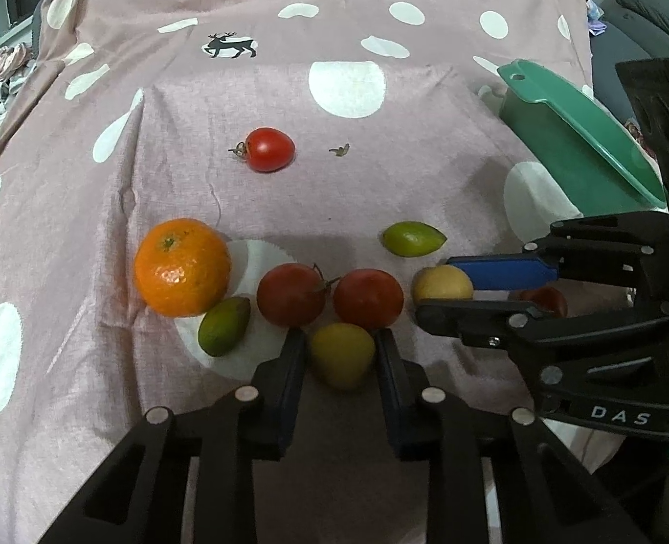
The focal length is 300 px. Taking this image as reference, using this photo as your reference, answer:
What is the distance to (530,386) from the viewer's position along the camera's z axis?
0.077 meters

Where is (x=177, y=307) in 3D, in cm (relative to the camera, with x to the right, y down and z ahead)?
(-6.2, 1.4, 10.6)

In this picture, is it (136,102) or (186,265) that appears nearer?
(186,265)

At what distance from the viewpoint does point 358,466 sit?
10.2cm

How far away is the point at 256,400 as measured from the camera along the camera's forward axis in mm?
75

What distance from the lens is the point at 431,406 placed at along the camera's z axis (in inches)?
2.86

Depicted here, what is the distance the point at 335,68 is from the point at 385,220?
0.142 m

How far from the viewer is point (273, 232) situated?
155mm

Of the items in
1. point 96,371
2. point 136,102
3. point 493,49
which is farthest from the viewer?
point 493,49

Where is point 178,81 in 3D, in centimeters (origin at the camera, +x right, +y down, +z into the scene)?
(-12.0, -14.2, 17.0)

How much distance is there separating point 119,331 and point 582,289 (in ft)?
0.813

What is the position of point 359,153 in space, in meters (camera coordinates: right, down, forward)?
(0.016, -0.081, 0.193)

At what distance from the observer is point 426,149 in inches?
7.85

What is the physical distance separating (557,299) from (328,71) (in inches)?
8.96

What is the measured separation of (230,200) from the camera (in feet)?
0.524

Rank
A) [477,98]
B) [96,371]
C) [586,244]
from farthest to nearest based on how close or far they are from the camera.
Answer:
1. [477,98]
2. [586,244]
3. [96,371]

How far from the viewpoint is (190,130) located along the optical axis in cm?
17.1

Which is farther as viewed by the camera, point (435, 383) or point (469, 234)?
point (469, 234)

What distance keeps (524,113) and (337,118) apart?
15.0 centimetres

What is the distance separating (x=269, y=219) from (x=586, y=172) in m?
0.219

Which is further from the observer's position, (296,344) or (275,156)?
(275,156)

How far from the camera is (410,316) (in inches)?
5.54

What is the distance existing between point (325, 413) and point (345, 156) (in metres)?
0.155
